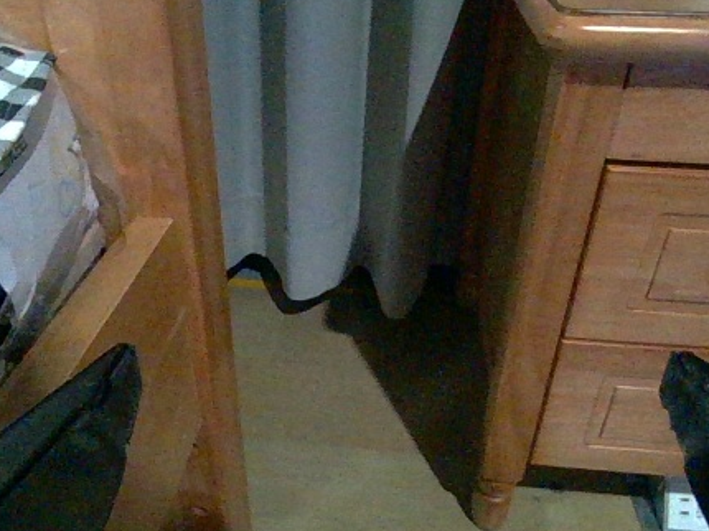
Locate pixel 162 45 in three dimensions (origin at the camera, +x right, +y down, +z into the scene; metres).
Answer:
(-0.089, -0.102, 0.297)

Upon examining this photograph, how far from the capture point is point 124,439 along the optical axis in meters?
0.096

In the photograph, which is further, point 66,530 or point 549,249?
point 549,249

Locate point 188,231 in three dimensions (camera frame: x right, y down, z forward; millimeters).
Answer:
(-93, -19, 365)

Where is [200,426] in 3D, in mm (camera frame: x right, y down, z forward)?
(-99, 103, 424)

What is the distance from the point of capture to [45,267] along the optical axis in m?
0.267

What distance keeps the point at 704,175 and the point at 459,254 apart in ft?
1.564

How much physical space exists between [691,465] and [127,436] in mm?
82

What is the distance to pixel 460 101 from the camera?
76.7cm

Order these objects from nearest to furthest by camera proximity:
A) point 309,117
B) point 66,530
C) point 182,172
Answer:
point 66,530, point 182,172, point 309,117

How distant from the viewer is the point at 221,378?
0.452m

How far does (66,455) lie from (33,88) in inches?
9.58

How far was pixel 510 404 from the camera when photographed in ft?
1.763

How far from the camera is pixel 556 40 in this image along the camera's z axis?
358mm

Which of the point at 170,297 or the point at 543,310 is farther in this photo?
the point at 543,310

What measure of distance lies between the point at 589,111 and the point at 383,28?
1.297ft

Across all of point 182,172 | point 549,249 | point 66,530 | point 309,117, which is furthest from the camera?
point 309,117

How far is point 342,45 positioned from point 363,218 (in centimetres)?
25.5

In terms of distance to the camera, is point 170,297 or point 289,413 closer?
point 170,297

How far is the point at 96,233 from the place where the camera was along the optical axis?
12.48 inches

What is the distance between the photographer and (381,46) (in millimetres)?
736

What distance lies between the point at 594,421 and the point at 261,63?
20.38 inches

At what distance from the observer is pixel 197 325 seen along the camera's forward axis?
40.1 cm
